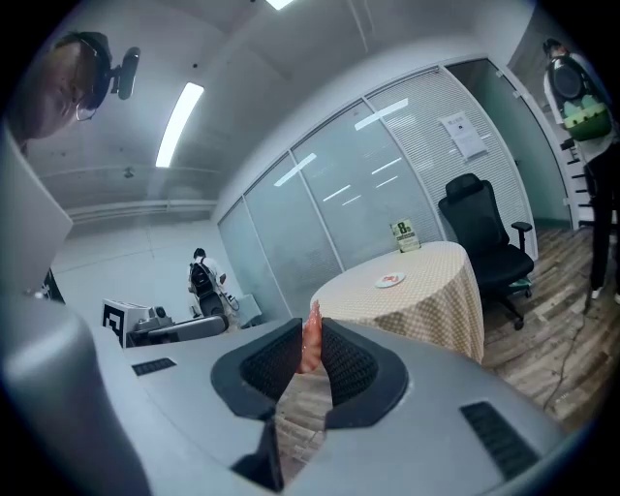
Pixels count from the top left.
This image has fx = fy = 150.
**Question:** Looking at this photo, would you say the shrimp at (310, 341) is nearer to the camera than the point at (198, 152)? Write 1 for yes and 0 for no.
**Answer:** 1

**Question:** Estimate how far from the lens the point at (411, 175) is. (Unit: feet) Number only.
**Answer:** 3.8

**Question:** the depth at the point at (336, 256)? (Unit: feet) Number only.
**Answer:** 5.4

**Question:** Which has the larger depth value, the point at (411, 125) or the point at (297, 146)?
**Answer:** point at (297, 146)

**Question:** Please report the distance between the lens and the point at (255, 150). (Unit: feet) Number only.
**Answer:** 6.5

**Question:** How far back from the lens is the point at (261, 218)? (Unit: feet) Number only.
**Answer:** 7.0

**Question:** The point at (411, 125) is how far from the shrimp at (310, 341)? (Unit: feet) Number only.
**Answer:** 6.1

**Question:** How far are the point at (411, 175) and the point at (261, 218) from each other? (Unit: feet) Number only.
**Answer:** 6.5

